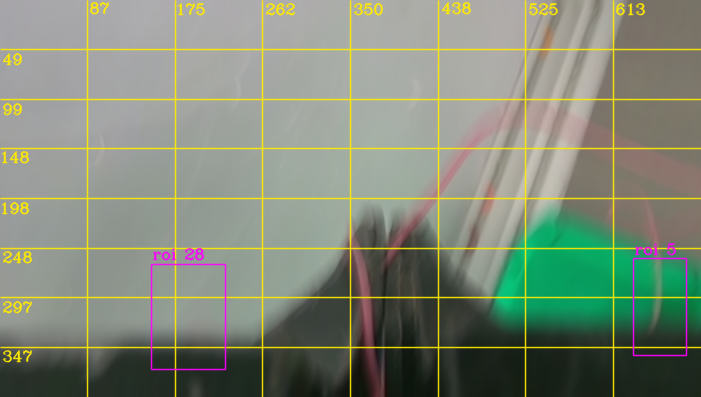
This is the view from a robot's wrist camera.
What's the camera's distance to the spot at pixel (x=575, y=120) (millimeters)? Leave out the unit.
496

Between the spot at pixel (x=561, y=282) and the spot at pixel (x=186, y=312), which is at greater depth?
spot at pixel (x=561, y=282)

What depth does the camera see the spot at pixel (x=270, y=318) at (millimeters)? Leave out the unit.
288

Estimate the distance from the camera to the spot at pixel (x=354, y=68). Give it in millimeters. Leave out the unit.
288

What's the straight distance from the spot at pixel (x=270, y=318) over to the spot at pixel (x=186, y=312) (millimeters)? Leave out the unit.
61

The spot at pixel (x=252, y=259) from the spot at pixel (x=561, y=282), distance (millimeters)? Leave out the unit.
267

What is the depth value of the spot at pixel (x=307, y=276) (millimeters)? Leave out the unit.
307

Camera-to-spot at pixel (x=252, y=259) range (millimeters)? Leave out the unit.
261

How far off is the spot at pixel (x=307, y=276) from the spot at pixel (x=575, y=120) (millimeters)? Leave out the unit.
296

